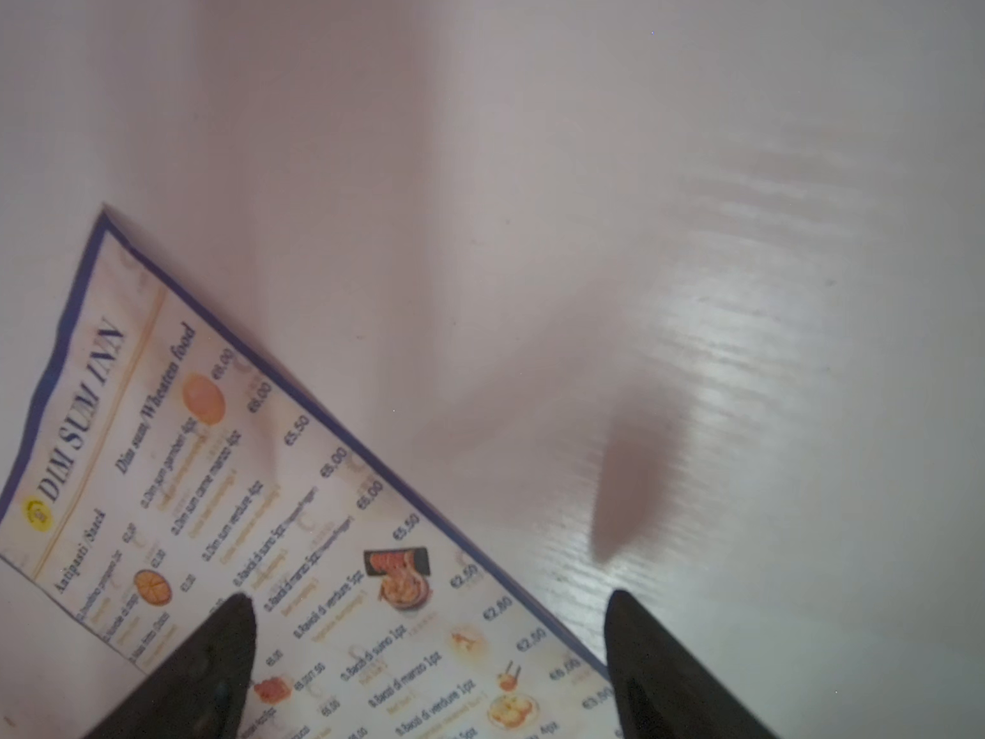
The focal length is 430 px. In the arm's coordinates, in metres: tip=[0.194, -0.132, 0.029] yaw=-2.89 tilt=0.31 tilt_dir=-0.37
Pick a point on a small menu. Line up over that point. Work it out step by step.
Small menu: at (191, 488)
Where the gripper would land: (457, 545)
Error right in the picture ~ -0.085 m
Error up in the picture ~ 0.004 m
Picture right, in the arm's axes = (cos(yaw), sin(yaw)) = (cos(-2.89), sin(-2.89)) = (-0.969, -0.249)
Picture up, in the arm's axes = (-sin(yaw), cos(yaw)) = (0.249, -0.969)
Move = error right * picture right + error up * picture up = -0.085 * (-0.969, -0.249) + 0.004 * (0.249, -0.969) = (0.083, 0.017) m
New position = tip + move = (0.194, -0.132) + (0.083, 0.017) = (0.277, -0.115) m
Length of the move = sqrt(0.083**2 + 0.017**2) = 0.085 m
Already lined up (within 0.02 m)? 0.085 >= 0.02, so no
